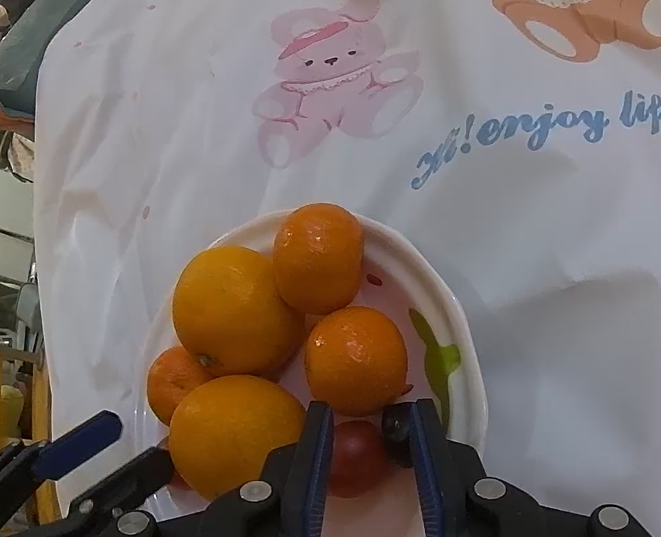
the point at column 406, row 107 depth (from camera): 196 millimeters
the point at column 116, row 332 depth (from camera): 261 millimeters
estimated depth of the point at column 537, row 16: 162 millimeters
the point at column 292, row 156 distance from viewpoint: 230 millimeters
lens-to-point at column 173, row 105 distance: 314 millimeters
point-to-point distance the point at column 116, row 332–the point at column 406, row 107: 235 millimeters
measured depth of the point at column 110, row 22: 399 millimeters
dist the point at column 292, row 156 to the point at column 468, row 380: 159 millimeters
